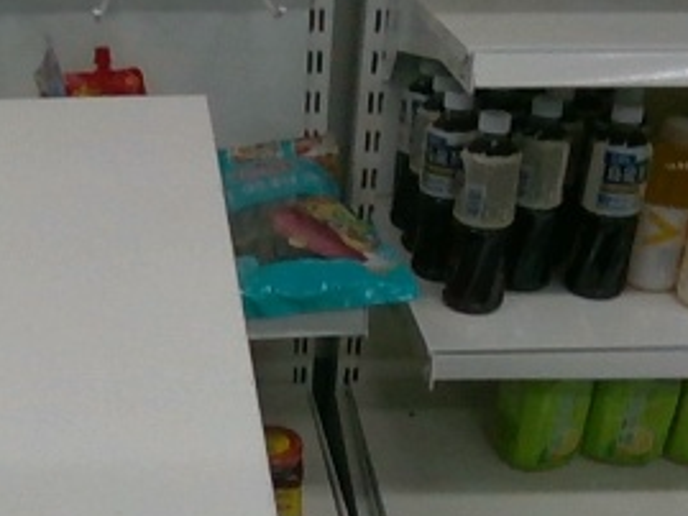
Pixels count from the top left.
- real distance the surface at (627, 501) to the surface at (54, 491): 102.6cm.
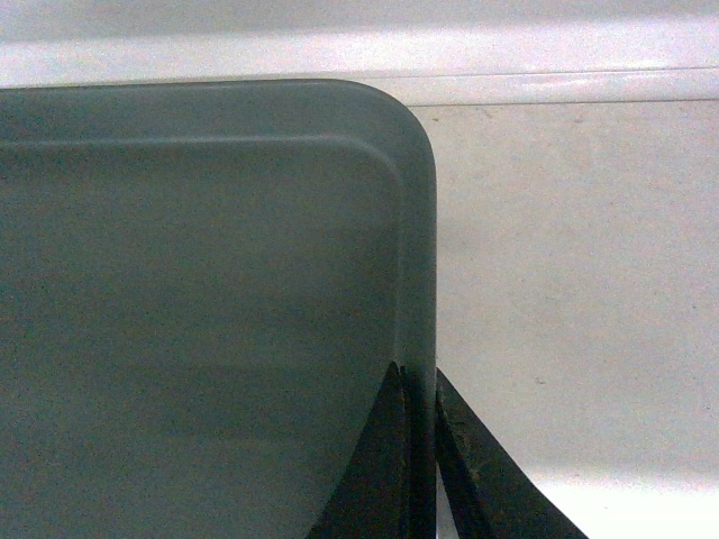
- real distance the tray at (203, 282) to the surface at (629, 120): 25.5cm.
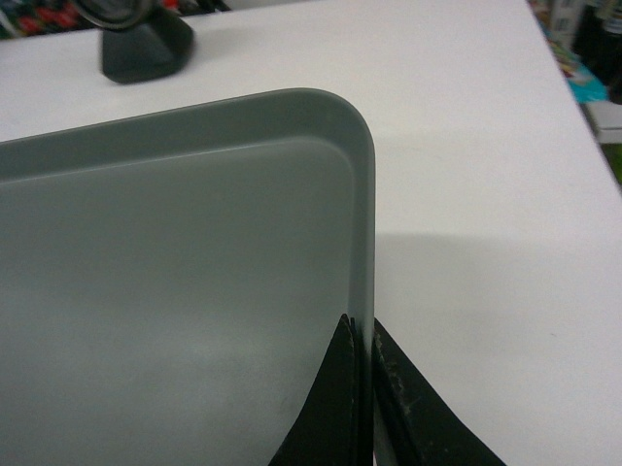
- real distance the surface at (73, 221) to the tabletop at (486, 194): 22.4cm.
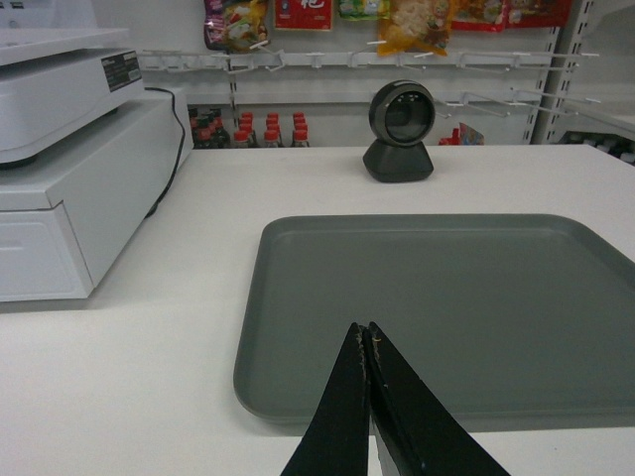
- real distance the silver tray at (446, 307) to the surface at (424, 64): 96.7cm.
